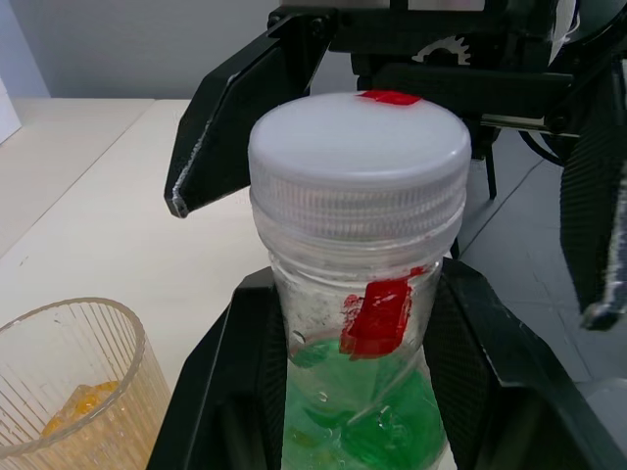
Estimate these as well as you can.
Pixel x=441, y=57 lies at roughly 4.0 inches from the camera.
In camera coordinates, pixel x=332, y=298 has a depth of 2.6 inches.
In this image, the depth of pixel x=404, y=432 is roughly 3.8 inches.
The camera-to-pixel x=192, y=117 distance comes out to 3.2 inches.
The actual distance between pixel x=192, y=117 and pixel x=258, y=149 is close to 1.1 inches.
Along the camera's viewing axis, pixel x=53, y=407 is 7.1 inches out.
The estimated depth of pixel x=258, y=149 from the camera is 2.4 inches.
